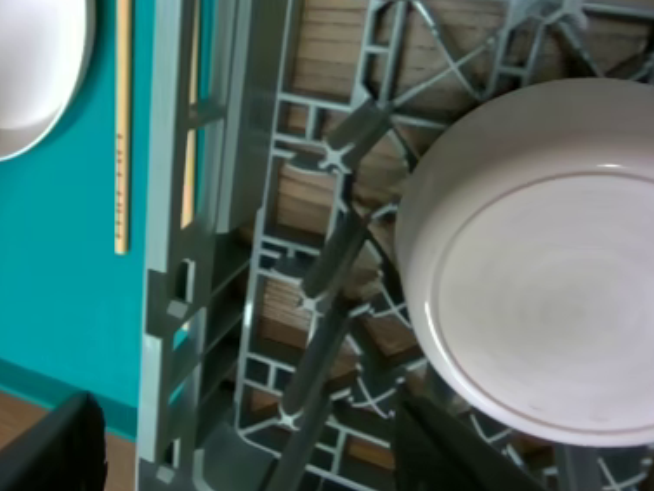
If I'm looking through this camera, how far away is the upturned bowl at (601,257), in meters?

Maybe 0.161m.

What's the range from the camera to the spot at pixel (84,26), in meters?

Close to 0.260m.

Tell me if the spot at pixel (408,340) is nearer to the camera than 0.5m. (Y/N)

Y.

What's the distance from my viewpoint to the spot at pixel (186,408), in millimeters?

262mm, roughly.

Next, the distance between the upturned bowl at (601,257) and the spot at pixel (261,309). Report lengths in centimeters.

I'd say 18.3cm.

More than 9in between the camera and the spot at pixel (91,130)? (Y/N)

Y.

